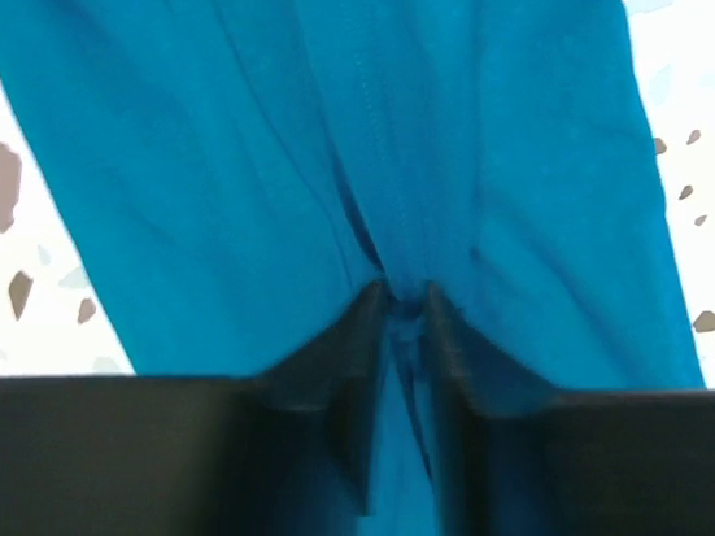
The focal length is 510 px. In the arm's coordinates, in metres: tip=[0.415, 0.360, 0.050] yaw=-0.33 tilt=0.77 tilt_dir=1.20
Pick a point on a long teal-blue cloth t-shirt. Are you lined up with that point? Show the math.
Long teal-blue cloth t-shirt: at (279, 110)
Where the gripper would land, going straight down: (399, 279)
Gap right in the image ≈ -0.039 m
Gap up in the image ≈ 0.055 m
Image right, in the arm's axes = (cos(yaw), sin(yaw)) = (cos(-0.33), sin(-0.33)) = (0.946, -0.324)
Image up, in the arm's axes = (-sin(yaw), cos(yaw)) = (0.324, 0.946)
Move = gap right × image right + gap up × image up = -0.039 × (0.946, -0.324) + 0.055 × (0.324, 0.946) = (-0.019, 0.065) m
Goal = tip + move = (0.415, 0.360) + (-0.019, 0.065) = (0.396, 0.425) m
Distance to move = √((-0.019)² + 0.065²) = 0.068 m
Lined up (within 0.02 m)? 0.068 ≥ 0.02, so no
